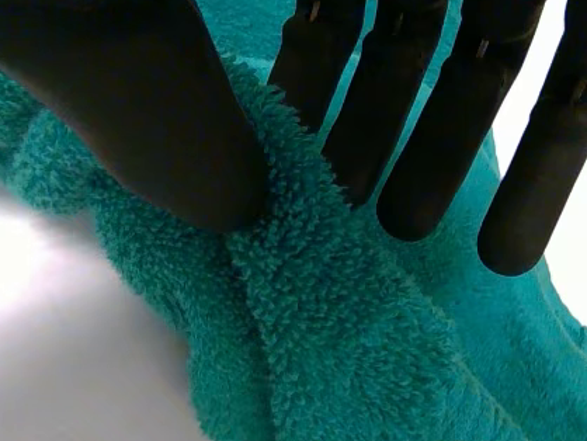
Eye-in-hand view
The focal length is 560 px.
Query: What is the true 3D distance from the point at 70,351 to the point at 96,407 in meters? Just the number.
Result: 0.020
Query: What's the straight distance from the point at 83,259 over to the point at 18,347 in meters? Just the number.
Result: 0.035
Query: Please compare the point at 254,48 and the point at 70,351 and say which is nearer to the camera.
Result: point at 70,351
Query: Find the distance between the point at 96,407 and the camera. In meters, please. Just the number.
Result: 0.182
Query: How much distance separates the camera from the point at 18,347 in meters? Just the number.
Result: 0.182
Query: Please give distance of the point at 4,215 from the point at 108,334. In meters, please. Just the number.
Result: 0.054
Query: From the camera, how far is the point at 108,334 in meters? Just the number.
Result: 0.191
